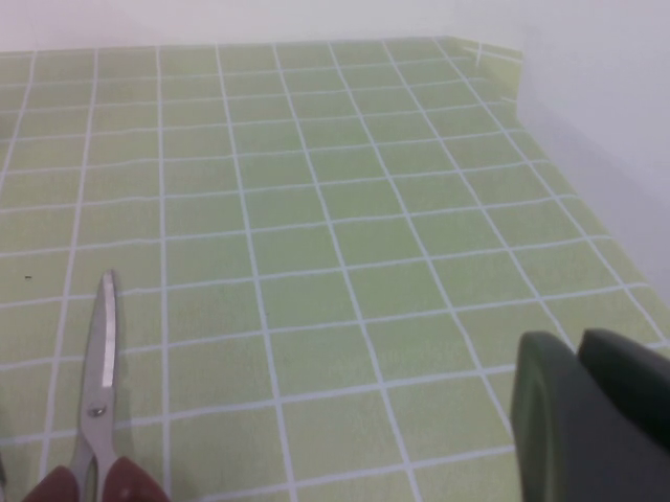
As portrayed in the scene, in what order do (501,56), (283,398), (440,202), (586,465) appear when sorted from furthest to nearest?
(501,56) > (440,202) > (283,398) > (586,465)

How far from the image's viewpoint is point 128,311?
0.343m

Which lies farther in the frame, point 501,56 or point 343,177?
point 501,56

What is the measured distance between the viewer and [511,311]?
357 millimetres

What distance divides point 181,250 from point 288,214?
0.073m

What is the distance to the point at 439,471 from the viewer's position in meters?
0.282

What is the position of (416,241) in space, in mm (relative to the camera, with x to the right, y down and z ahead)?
(52, -15, 399)

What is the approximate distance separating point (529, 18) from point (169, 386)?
49.7 centimetres

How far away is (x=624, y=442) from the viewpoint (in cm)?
7.8

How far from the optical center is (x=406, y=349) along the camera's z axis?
0.332 metres

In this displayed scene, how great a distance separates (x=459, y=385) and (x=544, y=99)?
1.320ft

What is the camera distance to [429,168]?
0.461 m

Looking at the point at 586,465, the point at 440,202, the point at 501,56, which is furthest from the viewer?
the point at 501,56

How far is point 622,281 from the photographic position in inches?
14.99

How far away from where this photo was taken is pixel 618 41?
54.7 centimetres

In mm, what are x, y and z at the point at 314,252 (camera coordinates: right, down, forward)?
(-11, -7, 387)

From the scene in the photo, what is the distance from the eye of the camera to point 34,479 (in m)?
0.270

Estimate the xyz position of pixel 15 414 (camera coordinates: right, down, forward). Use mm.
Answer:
(-145, 69, 293)

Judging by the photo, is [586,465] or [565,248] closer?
[586,465]

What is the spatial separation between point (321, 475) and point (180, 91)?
1.208 feet

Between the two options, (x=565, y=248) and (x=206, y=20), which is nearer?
(x=565, y=248)

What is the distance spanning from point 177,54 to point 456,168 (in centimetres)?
28.8

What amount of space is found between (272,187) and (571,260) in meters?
0.199
